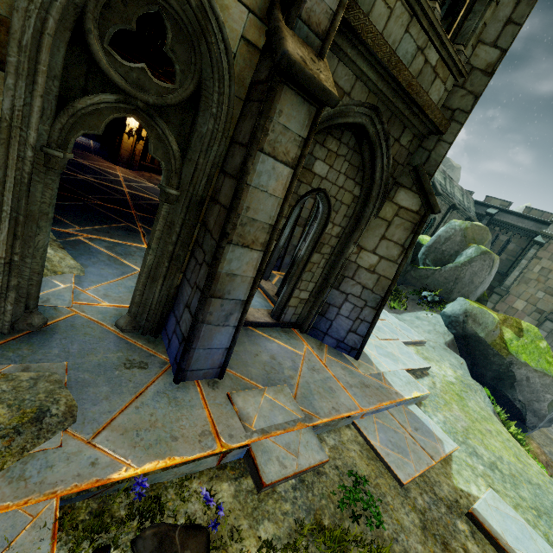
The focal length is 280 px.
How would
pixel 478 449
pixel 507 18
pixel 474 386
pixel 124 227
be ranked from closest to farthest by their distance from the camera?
pixel 507 18 < pixel 478 449 < pixel 124 227 < pixel 474 386

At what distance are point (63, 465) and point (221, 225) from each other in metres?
2.67

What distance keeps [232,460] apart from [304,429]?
111 cm

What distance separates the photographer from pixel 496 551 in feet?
12.1

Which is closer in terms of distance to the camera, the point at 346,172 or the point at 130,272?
the point at 346,172

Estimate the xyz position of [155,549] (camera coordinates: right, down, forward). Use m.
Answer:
(-0.94, 2.12, 2.15)

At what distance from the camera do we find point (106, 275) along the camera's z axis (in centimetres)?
517

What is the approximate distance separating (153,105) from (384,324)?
9.30m

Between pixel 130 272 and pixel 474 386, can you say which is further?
pixel 474 386

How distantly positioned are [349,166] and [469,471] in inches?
230

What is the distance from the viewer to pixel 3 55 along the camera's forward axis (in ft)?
7.37

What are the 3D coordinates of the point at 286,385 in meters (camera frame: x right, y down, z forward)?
(0.16, 1.77, 4.46)

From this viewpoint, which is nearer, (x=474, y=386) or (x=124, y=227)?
(x=124, y=227)

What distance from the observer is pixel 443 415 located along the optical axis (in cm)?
628

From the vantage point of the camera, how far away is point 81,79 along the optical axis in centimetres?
264

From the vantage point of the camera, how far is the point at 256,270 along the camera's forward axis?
364cm

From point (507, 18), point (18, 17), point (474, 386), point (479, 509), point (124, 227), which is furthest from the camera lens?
point (474, 386)

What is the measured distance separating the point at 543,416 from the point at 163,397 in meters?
13.2

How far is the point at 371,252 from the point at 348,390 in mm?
2749

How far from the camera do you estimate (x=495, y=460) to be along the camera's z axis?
556 cm

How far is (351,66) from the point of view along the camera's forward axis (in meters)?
3.71

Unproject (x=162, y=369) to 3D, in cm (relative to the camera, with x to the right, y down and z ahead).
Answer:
(-154, 126, 376)

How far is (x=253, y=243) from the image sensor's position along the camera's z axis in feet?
11.3
